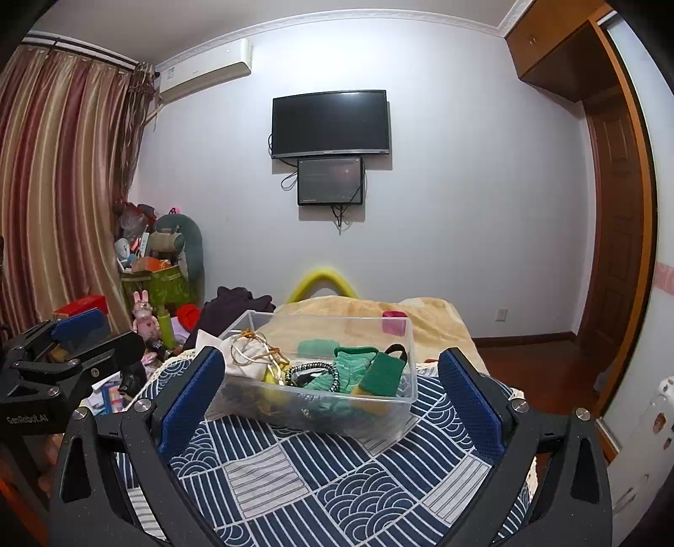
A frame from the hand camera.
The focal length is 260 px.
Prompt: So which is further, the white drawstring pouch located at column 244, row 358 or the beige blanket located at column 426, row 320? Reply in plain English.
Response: The beige blanket, I'd say.

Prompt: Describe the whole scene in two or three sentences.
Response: A bedroom is seen from a robot's camera, with black gripper parts with blue pads in the foreground. A clear plastic bin of assorted items sits on a blue and white patterned cloth. Behind it are striped curtains, a pile of belongings, a wall with dark screens and an air conditioner, and a brown wooden door.

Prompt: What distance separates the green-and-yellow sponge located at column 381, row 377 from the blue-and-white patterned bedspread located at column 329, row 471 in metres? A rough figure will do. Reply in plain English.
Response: Somewhere around 0.1 m.

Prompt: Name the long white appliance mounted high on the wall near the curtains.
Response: An air conditioner

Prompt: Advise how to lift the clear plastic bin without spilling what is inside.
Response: Hold opposite sides and keep it level.

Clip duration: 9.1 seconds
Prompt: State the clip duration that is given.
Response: The clip duration is 9.1 seconds.

